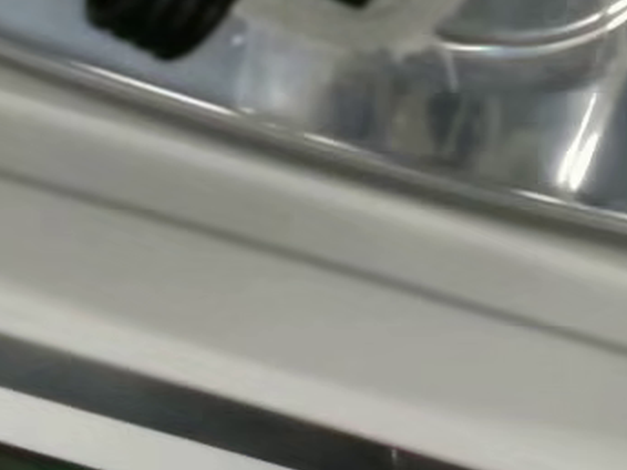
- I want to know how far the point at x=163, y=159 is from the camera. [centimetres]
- It's 16.5 centimetres away.
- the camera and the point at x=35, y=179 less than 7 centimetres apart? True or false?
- false
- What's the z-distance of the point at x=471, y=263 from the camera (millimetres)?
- Around 160 millimetres.
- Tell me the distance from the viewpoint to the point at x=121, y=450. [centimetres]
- It's about 14.0 centimetres away.
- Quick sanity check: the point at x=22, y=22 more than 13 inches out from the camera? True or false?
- false
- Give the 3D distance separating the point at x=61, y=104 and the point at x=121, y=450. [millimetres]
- It's about 56 millimetres.
